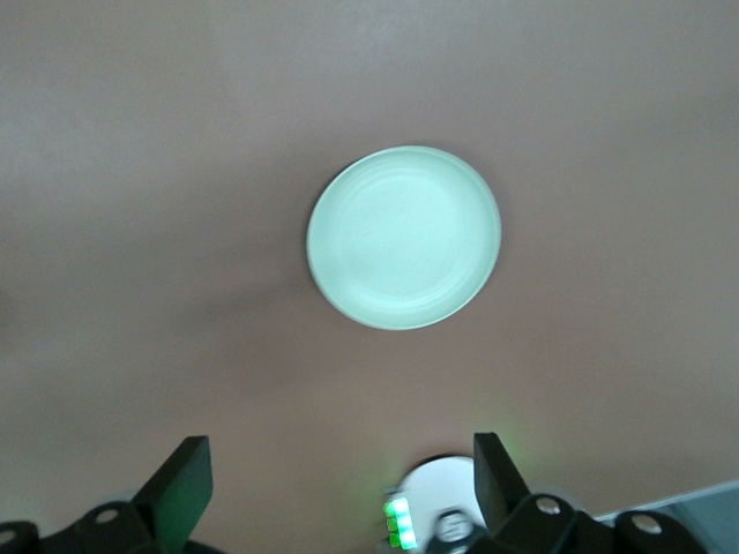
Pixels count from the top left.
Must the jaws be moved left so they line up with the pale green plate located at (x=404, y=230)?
No.
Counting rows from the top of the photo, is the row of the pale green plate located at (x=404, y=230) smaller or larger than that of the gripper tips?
Smaller.
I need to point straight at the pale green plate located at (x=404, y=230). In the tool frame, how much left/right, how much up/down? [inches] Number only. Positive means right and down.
(2.1, -2.9)
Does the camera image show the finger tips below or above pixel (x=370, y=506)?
Above.
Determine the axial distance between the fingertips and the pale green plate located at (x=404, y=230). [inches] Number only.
15.2
